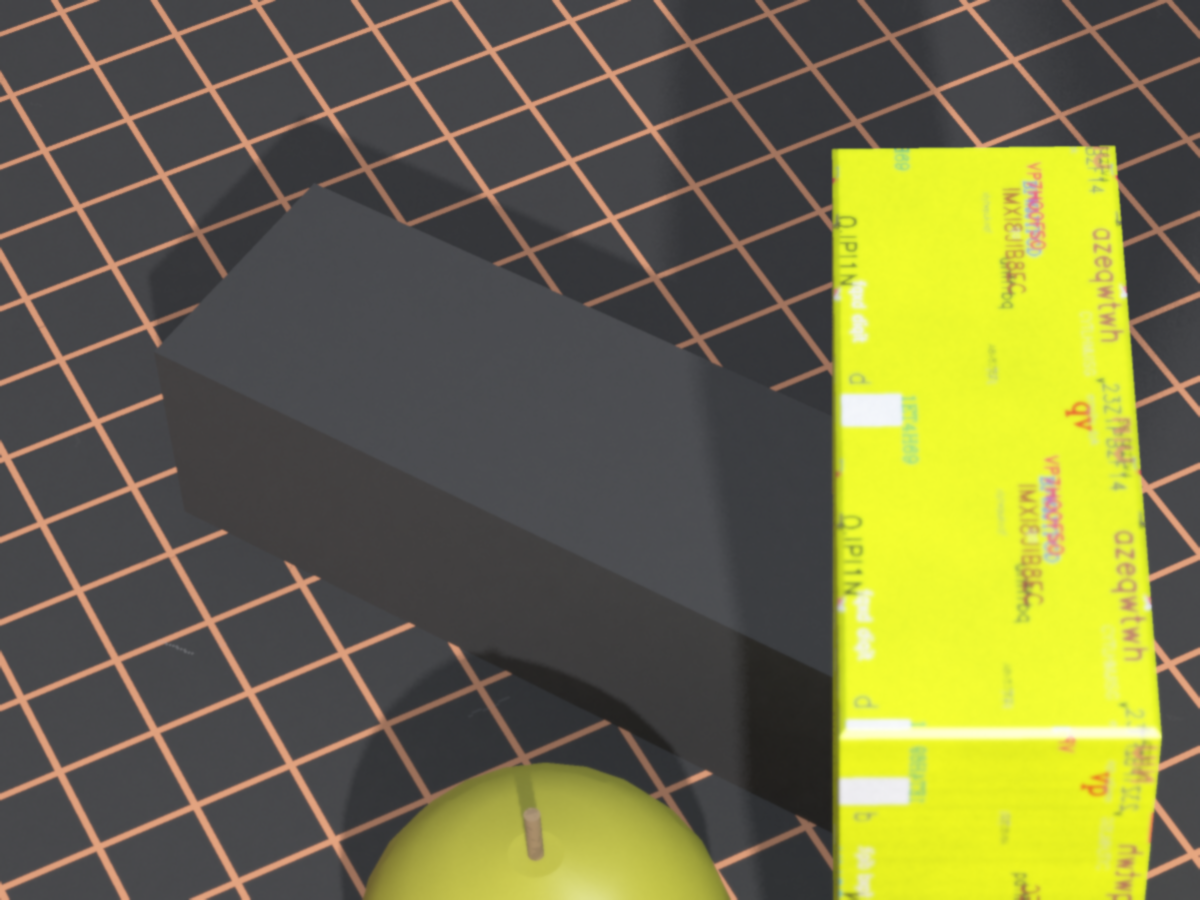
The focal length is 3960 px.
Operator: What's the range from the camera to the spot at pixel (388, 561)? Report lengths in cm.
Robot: 68.7 cm
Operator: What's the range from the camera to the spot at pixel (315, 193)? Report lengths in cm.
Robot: 70.7 cm
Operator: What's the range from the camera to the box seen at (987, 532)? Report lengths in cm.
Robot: 49.1 cm
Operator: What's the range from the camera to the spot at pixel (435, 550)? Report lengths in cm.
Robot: 67.5 cm
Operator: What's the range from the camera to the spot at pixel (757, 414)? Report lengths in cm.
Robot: 66.8 cm
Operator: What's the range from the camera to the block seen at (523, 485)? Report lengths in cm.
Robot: 66.0 cm
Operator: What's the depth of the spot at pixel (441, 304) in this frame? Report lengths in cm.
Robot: 68.8 cm
